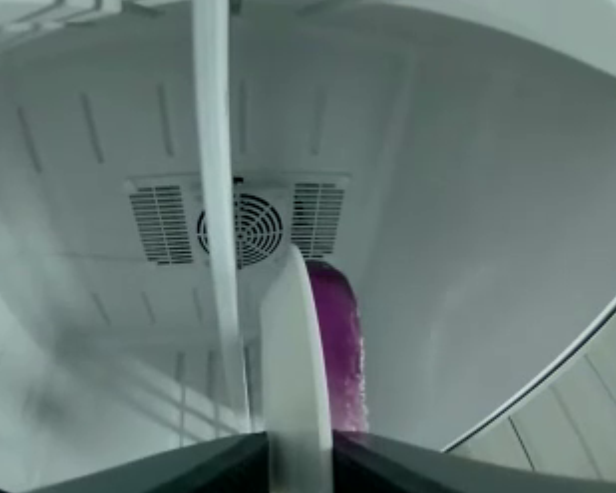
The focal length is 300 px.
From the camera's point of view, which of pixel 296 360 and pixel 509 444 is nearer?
pixel 296 360

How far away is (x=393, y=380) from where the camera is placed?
0.888 feet

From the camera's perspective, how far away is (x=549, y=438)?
142.3 centimetres

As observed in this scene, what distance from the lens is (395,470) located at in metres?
0.061

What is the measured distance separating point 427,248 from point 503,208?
77 millimetres

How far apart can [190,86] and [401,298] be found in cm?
24.6

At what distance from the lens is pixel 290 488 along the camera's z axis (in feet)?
0.275

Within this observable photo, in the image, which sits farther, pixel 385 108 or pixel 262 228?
pixel 262 228

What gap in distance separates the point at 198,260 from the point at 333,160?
6.53 inches

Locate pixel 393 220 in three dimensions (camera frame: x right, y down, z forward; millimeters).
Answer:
(79, -25, 280)

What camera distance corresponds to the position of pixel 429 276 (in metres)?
0.227

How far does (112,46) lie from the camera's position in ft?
0.580

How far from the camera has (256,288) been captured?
33.8cm

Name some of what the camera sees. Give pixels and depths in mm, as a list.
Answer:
- eggplant [339, 340]: 133 mm
- round fan vent [246, 220]: 280 mm
- plate [292, 360]: 96 mm

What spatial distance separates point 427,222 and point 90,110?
275 mm

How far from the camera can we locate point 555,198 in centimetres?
12.6

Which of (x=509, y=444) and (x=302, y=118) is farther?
(x=509, y=444)

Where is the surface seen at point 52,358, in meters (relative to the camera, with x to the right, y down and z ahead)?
(-0.319, 0.131, 0.290)
